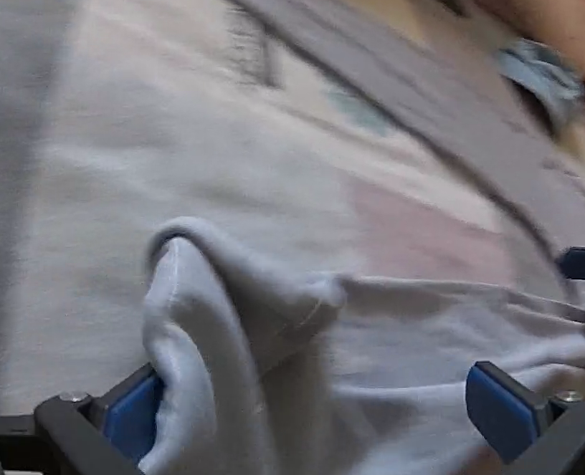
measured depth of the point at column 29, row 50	0.21 metres.
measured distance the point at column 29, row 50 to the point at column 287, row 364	0.18 metres.
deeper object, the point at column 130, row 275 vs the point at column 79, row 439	The point at column 130, row 275.
